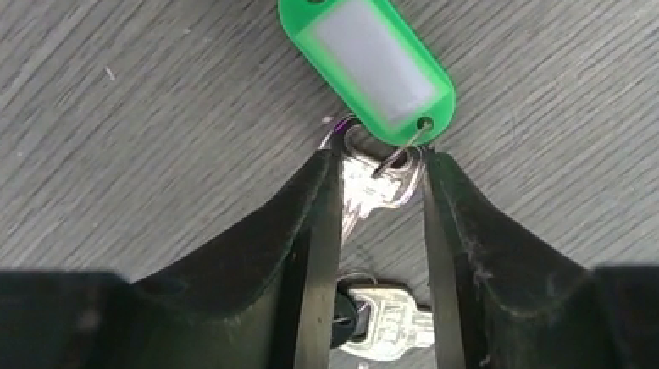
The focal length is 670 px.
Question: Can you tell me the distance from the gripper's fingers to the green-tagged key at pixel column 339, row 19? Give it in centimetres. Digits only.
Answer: 3.4

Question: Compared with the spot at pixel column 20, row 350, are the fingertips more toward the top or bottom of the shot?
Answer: top

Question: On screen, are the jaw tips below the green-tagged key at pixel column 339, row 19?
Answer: yes

